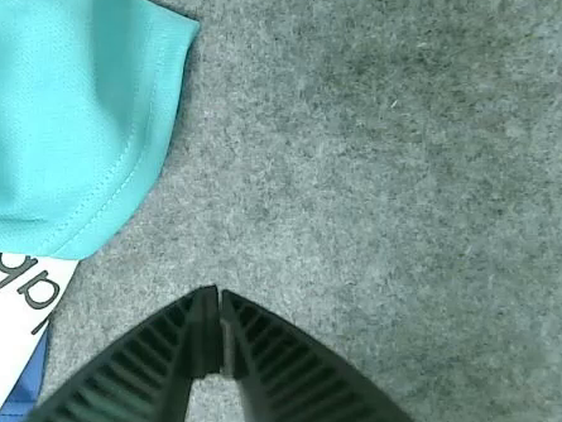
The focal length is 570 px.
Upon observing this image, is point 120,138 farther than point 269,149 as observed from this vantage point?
No

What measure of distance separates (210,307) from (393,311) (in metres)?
0.130

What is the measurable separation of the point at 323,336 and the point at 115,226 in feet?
0.321

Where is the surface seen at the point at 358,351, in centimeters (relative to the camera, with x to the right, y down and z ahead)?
(3.2, 5.9, 24.0)

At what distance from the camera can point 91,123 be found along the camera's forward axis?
0.587 ft

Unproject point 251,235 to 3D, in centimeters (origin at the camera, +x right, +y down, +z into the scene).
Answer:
(-1.2, 1.0, 23.0)

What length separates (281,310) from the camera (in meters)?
0.235

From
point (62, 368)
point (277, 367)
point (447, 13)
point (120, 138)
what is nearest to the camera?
point (277, 367)

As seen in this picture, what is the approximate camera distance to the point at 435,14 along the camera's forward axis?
0.217m

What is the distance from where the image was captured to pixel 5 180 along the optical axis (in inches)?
7.24

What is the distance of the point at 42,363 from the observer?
23.4cm

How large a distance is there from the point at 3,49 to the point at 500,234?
19.2 centimetres

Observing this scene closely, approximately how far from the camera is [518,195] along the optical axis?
0.230m

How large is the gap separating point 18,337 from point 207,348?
0.119 m

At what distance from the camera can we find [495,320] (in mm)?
239

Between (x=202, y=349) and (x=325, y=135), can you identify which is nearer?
(x=202, y=349)

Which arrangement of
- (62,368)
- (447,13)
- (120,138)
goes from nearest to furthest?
(120,138) → (447,13) → (62,368)

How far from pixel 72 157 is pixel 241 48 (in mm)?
77

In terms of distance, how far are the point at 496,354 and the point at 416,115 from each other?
0.342 feet

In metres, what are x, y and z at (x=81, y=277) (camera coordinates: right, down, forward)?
(-0.082, 0.027, 0.231)

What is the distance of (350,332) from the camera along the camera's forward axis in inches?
9.38

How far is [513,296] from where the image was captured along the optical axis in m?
0.237

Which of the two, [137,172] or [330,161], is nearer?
[137,172]
